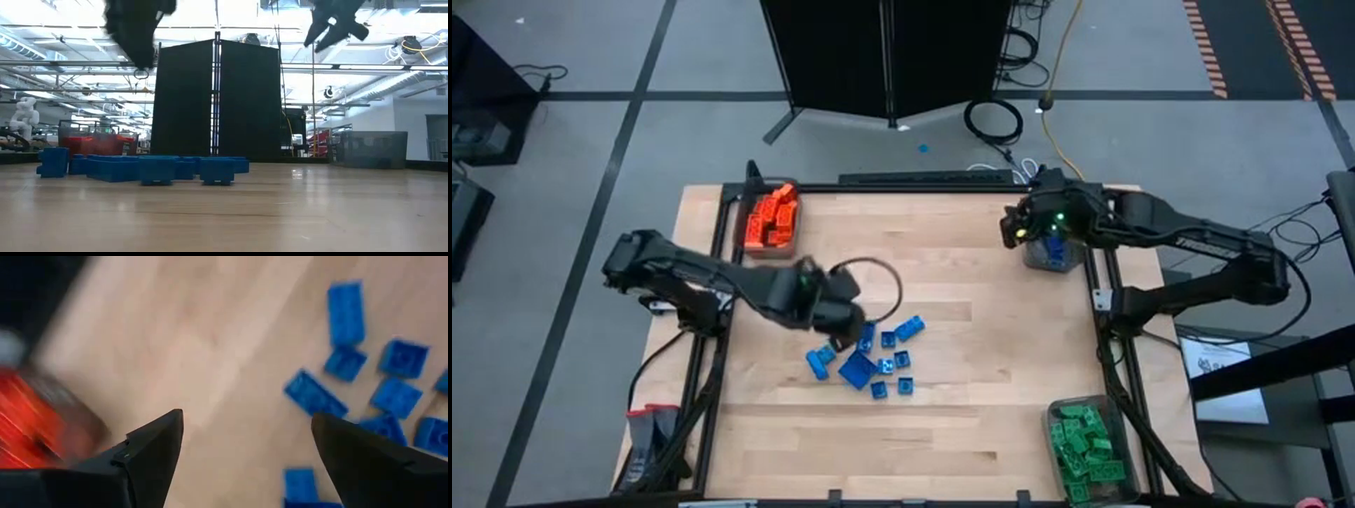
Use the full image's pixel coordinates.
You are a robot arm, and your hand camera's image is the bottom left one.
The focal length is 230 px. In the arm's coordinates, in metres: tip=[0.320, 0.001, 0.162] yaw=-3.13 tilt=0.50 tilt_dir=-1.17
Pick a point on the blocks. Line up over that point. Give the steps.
Blocks: at (392, 397)
Going straight down, the gripper lands at: (263, 414)
Error right in the picture ≈ 0.132 m
Error up in the picture ≈ 0.017 m
Picture right, in the arm's axes = (cos(yaw), sin(yaw)) = (cos(-3.13), sin(-3.13)) = (-1.000, -0.012)
Picture up, in the arm's axes = (-sin(yaw), cos(yaw)) = (0.012, -1.000)
Move = error right · picture right + error up · picture up = 0.132 · (-1.000, -0.012) + 0.017 · (0.012, -1.000) = (-0.132, -0.019) m
New position = tip + move = (0.320, 0.001) + (-0.132, -0.019) = (0.188, -0.018) m
Distance to move = √((-0.132)² + (-0.019)²) = 0.133 m
Lined up before the move (within 0.02 m)? 0.133 ≥ 0.02, so no
